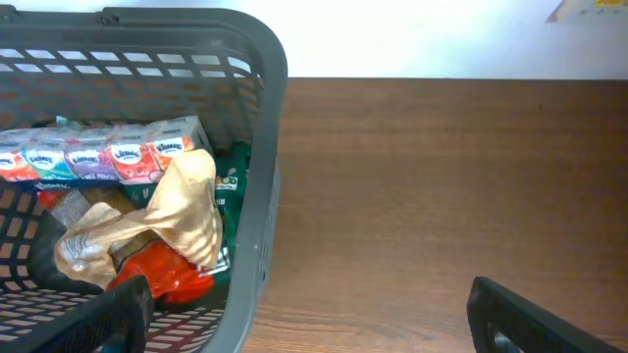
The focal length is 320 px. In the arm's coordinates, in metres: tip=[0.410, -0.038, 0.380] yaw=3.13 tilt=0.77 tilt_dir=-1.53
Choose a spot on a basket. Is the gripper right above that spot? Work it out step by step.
Basket: at (116, 65)
Spot straight below the gripper: (325, 290)
Gap right in the picture ≈ -0.220 m
Gap up in the picture ≈ 0.223 m
Picture right, in the arm's axes = (cos(yaw), sin(yaw)) = (cos(3.13), sin(3.13)) = (-1.000, 0.012)
Picture up, in the arm's axes = (-sin(yaw), cos(yaw)) = (-0.012, -1.000)
Move = gap right · picture right + gap up · picture up = -0.220 · (-1.000, 0.012) + 0.223 · (-0.012, -1.000) = (0.217, -0.226) m
New position = tip + move = (0.410, -0.038) + (0.217, -0.226) = (0.627, -0.264) m
Length of the move = √(0.217² + (-0.226)²) = 0.313 m
Lined up (within 0.02 m)? 0.313 ≥ 0.02, so no
